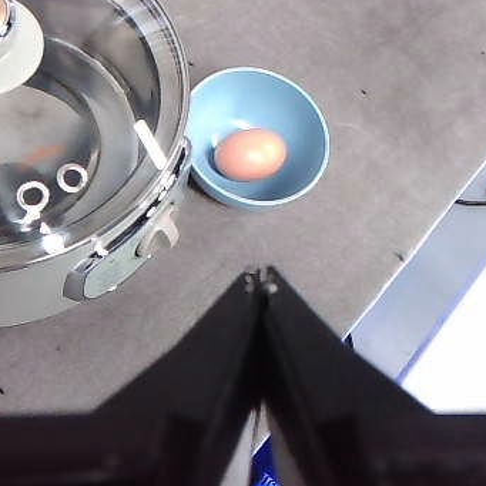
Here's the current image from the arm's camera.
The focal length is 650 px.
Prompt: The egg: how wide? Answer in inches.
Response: 2.2

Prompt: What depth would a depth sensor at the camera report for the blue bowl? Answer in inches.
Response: 20.6

